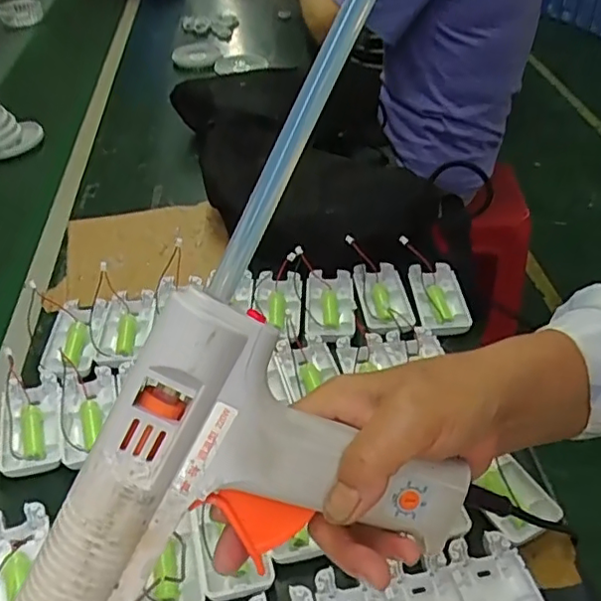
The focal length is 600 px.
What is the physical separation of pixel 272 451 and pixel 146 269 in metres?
0.389

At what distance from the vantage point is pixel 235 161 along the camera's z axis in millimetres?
601

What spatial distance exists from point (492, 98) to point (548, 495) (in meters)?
0.790

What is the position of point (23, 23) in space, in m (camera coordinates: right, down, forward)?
(-0.497, -0.493, 1.095)

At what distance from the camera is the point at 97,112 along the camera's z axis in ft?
2.732

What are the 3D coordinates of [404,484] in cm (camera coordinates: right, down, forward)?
(4.8, 8.4, 26.8)

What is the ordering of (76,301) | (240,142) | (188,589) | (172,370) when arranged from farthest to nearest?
(240,142) → (76,301) → (188,589) → (172,370)

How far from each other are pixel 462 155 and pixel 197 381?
904mm

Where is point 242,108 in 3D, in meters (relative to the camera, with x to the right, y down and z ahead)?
(-0.071, -0.233, 0.749)

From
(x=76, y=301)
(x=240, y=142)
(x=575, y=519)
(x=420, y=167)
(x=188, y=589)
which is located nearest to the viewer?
(x=188, y=589)

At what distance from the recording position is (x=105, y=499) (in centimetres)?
23.9

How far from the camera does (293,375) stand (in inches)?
19.42

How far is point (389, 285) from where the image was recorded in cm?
58.5

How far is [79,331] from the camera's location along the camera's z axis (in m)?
0.528

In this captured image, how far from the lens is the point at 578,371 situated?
0.306 m

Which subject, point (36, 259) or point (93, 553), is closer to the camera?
point (93, 553)

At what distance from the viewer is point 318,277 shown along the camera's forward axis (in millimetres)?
581

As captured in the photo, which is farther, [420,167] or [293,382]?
[420,167]

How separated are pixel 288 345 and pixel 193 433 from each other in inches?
10.45

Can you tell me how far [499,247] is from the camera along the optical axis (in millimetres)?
1164

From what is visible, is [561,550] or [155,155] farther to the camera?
[155,155]

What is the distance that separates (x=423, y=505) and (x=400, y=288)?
31.8cm

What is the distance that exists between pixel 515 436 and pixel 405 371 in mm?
75
